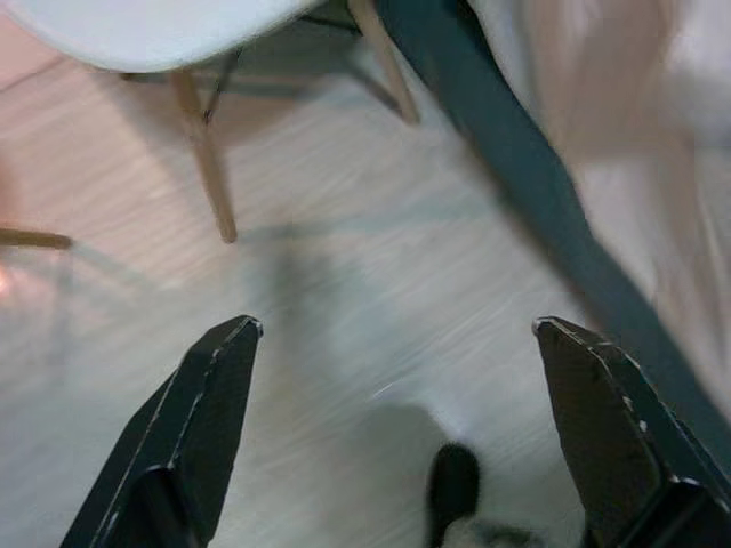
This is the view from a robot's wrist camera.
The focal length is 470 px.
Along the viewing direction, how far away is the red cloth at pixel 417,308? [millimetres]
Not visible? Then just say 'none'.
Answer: none
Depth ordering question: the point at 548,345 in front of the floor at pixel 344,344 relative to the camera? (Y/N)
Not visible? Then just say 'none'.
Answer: Y
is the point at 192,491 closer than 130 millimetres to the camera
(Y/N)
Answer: Y
